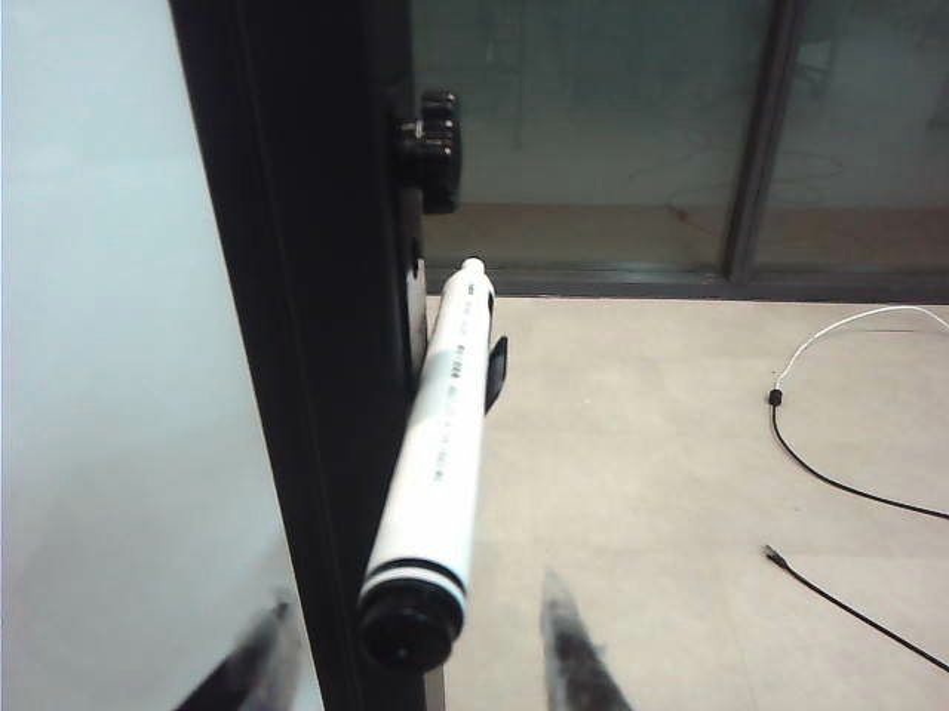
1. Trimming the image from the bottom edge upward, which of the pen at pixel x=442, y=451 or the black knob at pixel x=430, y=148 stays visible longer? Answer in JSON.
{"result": "the black knob"}
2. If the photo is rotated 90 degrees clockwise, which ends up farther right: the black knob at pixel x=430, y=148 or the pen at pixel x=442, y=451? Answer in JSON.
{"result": "the black knob"}
